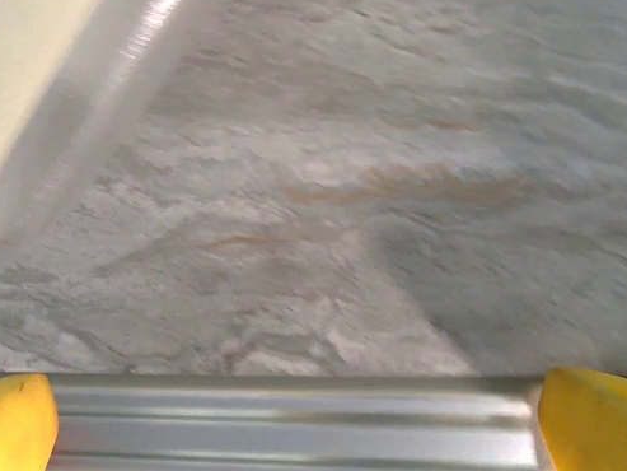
nearer to lens (pixel x=580, y=3 / pixel x=397, y=309):
pixel x=580, y=3
measured depth of pixel x=111, y=227 (centimeters):
17.6
shallower of pixel x=87, y=330 and pixel x=475, y=129:
pixel x=475, y=129
depth difference (pixel x=9, y=261 farther than pixel x=532, y=192) (centimeters):
3.3
pixel x=580, y=3 → pixel x=111, y=227 length (centimeters):
16.1
